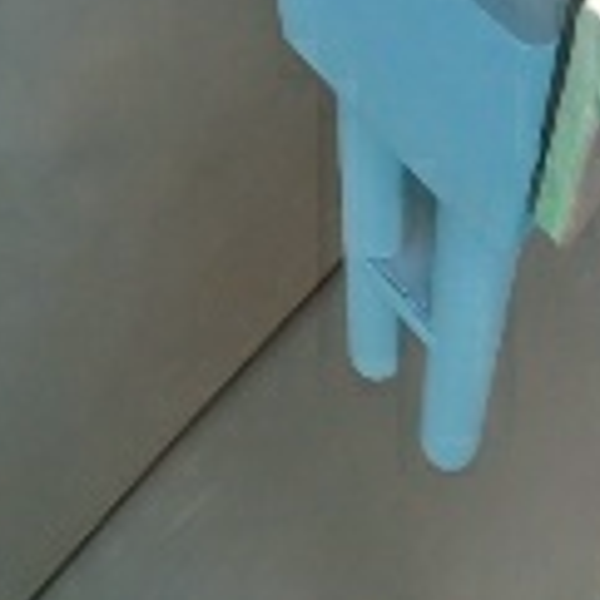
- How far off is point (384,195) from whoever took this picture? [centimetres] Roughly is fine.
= 19
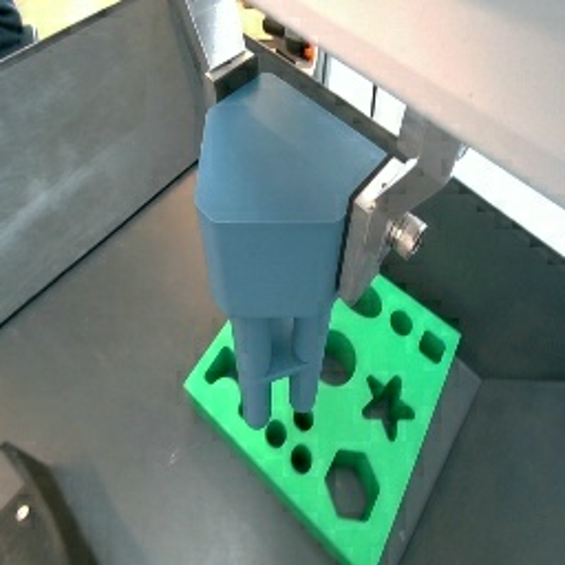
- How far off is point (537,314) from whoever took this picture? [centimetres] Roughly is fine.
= 36
